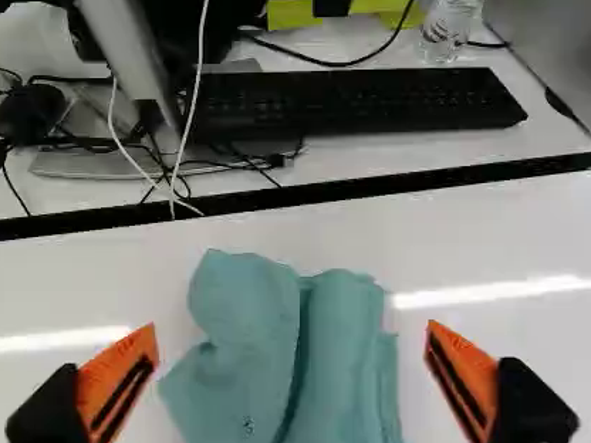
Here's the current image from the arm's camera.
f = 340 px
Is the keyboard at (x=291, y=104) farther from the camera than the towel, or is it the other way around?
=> keyboard
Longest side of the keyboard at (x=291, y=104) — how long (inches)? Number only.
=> 16.4
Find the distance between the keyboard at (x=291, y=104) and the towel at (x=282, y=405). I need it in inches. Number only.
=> 14.0
